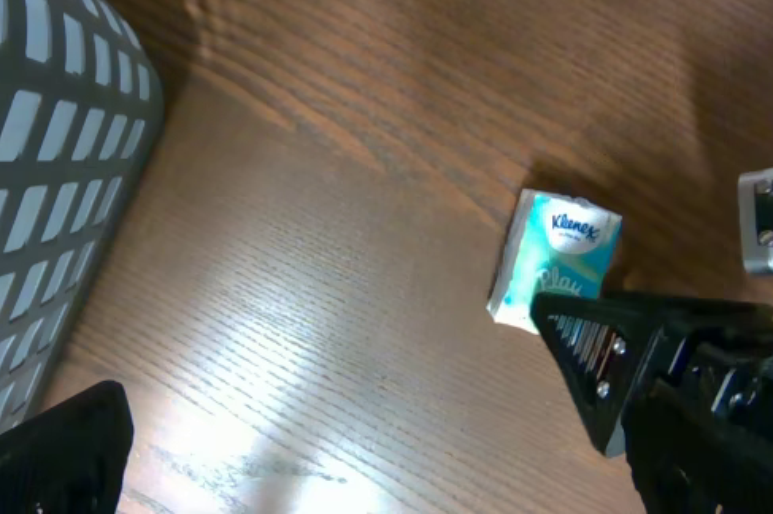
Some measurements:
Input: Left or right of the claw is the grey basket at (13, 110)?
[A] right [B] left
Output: [B]
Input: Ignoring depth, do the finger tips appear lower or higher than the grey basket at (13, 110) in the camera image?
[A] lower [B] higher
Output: [A]
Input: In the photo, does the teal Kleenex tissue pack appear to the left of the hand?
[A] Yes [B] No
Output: [B]
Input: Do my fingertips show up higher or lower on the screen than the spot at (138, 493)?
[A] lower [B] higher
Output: [B]
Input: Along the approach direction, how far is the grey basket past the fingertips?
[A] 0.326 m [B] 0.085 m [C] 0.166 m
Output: [B]
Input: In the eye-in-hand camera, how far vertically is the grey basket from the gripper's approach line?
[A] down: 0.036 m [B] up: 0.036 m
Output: [B]
